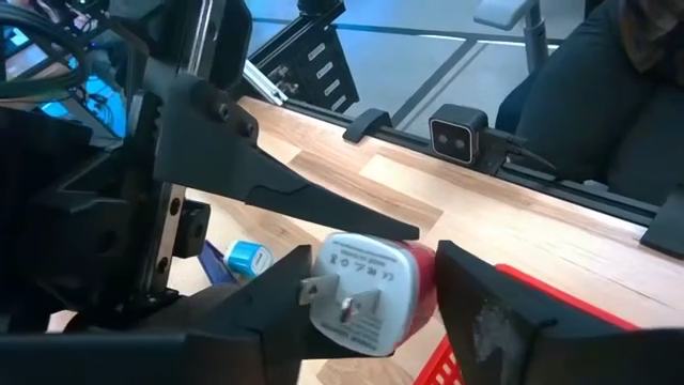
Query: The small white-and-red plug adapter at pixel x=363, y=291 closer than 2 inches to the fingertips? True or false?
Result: True.
